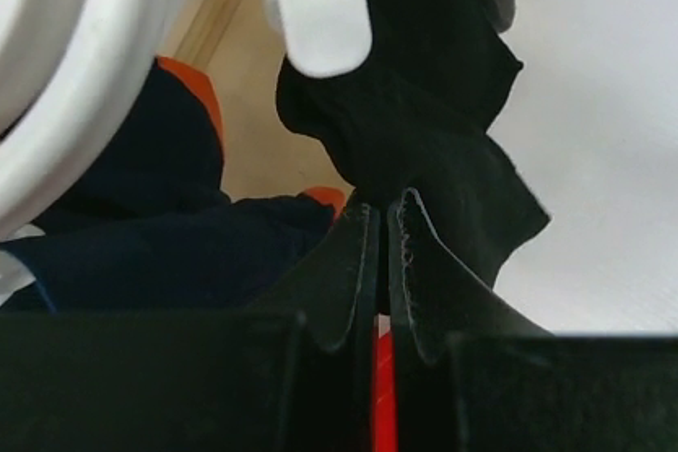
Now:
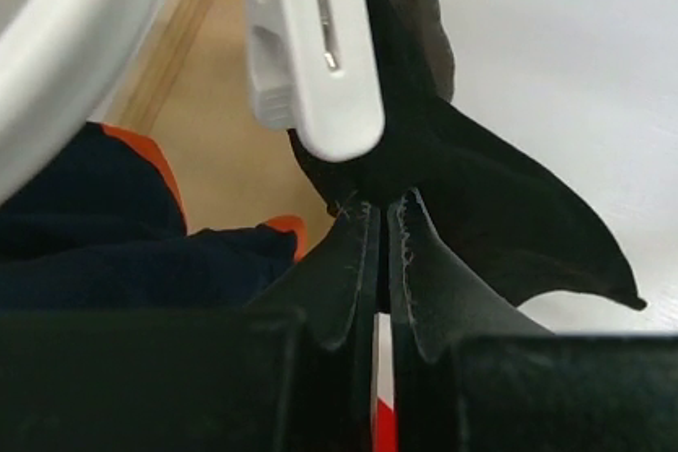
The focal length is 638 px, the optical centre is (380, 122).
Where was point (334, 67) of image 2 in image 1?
moved
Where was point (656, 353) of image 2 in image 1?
on the gripper
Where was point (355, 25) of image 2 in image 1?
moved
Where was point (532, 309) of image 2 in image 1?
[610, 262]
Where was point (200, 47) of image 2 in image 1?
out of view
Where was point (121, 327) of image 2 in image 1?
on the gripper
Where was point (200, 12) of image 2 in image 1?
out of view
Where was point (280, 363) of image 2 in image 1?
on the gripper
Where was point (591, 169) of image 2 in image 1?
out of view
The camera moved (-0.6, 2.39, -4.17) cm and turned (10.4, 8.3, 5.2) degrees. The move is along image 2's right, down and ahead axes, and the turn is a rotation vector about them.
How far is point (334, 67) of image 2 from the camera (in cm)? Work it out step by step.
Same point in image 1: it moved, so can't triangulate
Estimated depth ≈ 10.7 cm
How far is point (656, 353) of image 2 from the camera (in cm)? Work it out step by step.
Same point in image 1: it moves with the camera, so can't triangulate
Estimated depth ≈ 3.3 cm
